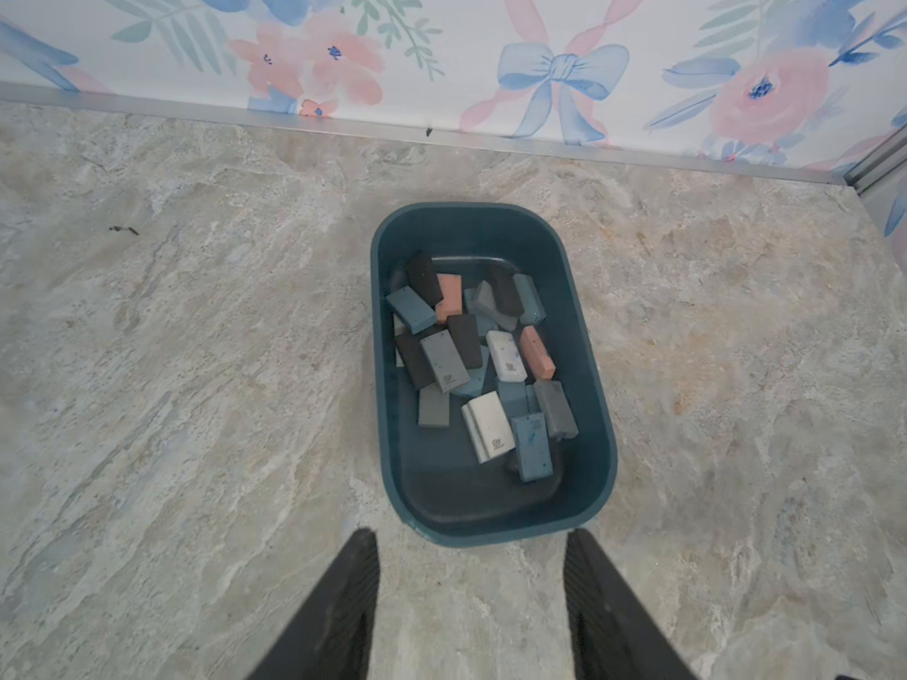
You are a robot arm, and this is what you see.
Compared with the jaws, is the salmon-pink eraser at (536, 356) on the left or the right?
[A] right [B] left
[A] right

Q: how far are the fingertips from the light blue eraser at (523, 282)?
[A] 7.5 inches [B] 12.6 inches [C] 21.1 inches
[B] 12.6 inches

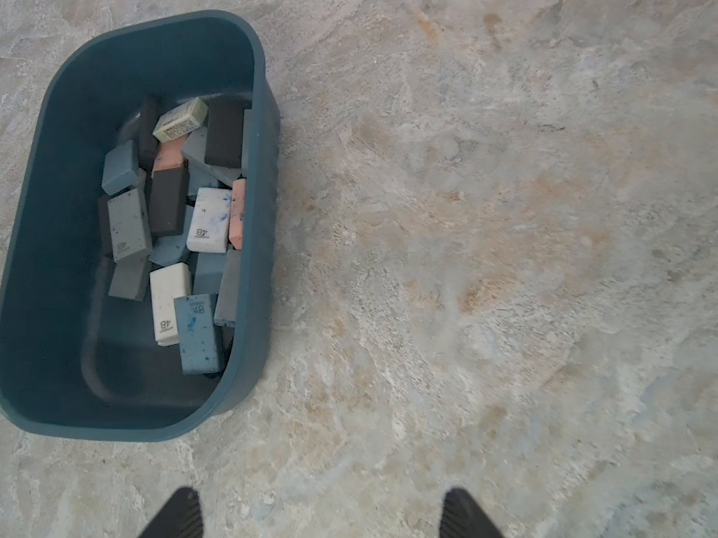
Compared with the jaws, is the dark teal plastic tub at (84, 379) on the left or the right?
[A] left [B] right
[A] left

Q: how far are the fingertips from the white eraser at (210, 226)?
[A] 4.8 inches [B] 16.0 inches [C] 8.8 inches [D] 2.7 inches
[C] 8.8 inches

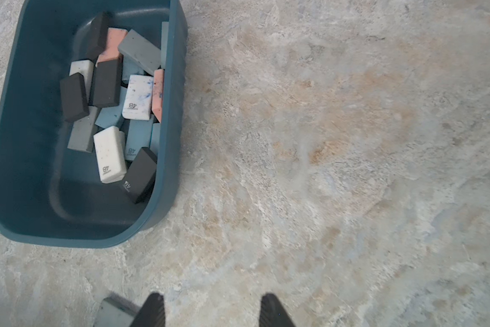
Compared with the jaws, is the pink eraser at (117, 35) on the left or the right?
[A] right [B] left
[B] left

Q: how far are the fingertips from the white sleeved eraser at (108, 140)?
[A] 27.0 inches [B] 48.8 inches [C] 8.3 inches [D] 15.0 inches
[C] 8.3 inches

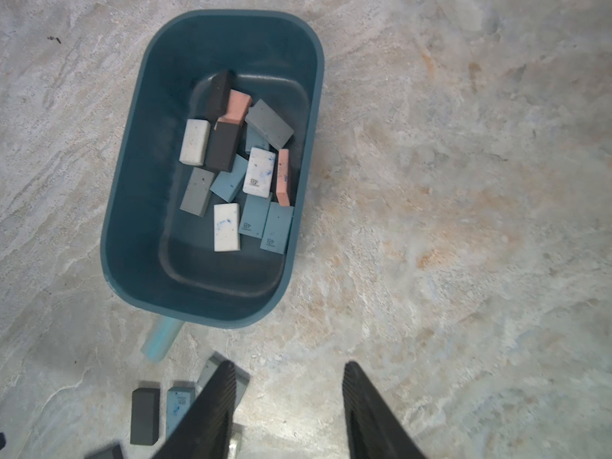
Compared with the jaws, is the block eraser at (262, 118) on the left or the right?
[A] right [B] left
[B] left

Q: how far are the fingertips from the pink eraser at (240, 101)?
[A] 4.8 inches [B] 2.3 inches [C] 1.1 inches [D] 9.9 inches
[D] 9.9 inches

